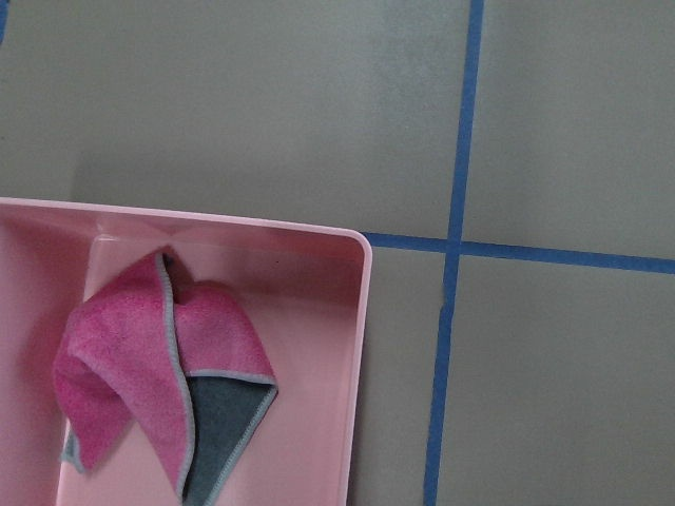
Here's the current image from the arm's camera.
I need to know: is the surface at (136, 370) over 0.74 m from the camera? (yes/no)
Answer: No
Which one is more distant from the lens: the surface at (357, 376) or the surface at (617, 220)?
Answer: surface at (617, 220)
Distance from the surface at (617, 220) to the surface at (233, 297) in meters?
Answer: 0.296
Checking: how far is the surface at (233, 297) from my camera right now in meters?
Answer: 0.385
